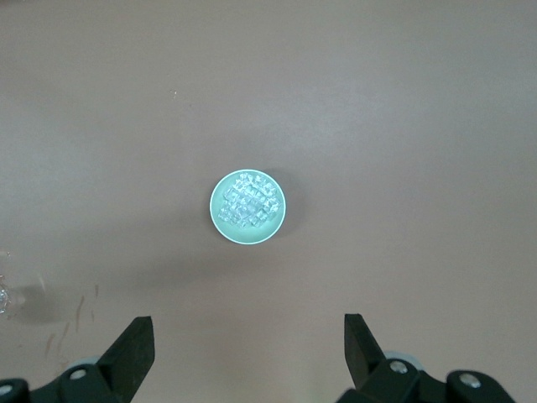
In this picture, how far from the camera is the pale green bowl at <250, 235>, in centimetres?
The pale green bowl at <250, 235> has a depth from the camera of 59.8 cm.
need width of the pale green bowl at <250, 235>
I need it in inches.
The real-world width of the pale green bowl at <250, 235> is close to 5.3 in.
